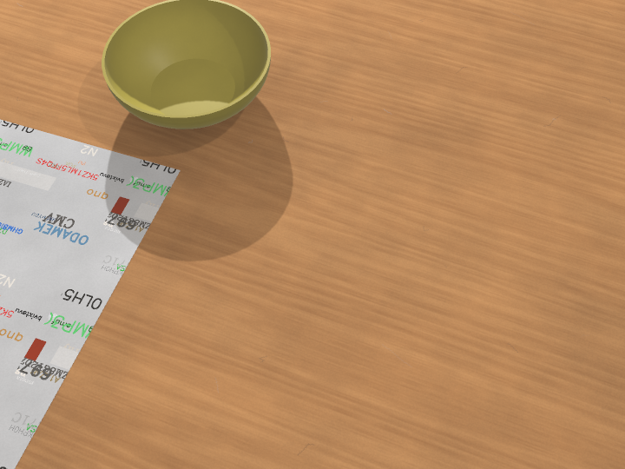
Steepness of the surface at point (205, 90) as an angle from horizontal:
0 deg
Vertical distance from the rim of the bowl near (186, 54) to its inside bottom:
2.8 cm
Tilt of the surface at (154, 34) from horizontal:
52 deg
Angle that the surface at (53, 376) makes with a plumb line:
90 deg
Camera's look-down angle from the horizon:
57 deg
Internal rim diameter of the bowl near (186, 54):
9.3 cm
